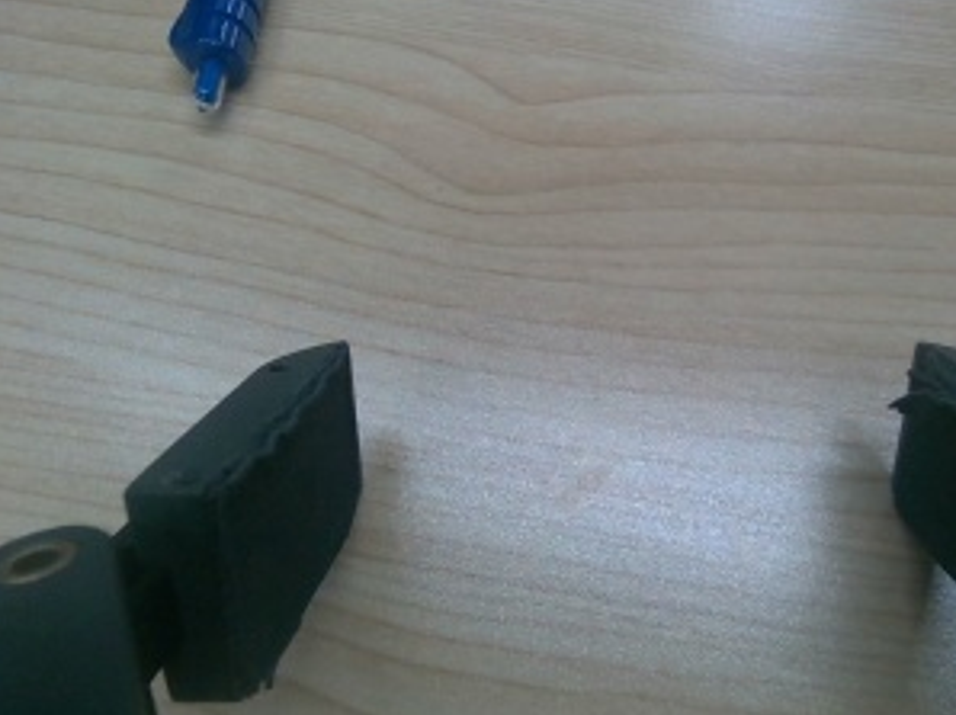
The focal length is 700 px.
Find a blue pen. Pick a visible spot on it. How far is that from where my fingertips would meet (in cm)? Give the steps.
Where the fingertips would meet: pixel (621, 396), depth ≈ 11.2 cm
Blue pen: pixel (216, 30), depth ≈ 13.7 cm
Ahead = object depth - fingertip depth = 13.7 - 11.2 = 2.5 cm
Right of the fingertips ≈ -7.8 cm
Down from the fingertips ≈ -7.1 cm
Straight-line distance = sqrt(ahead^2 + right^2 + down^2) = sqrt(2.5^2 + (-7.8)^2 + (-7.1)^2) = 10.8 cm
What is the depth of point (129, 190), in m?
0.129
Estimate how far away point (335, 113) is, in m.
0.138
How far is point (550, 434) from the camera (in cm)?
10.7
